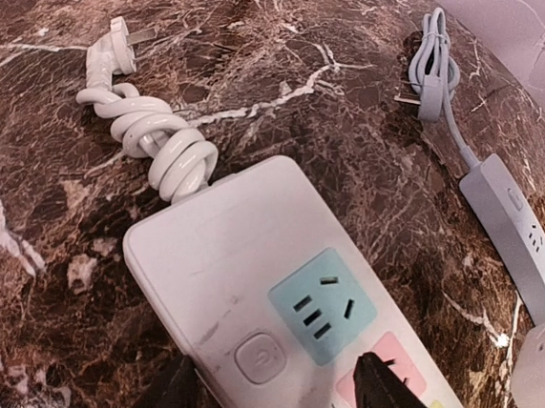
Would you say point (282, 7) is behind point (152, 378), depth-wise, from the camera's view? Answer in JSON. Answer: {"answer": true}
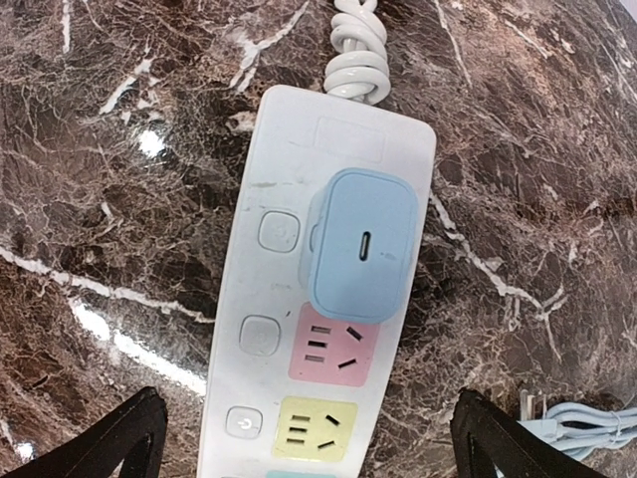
Would you say point (361, 316) is behind point (321, 77), depth-wise, from the camera's view? Answer in JSON. Answer: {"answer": false}
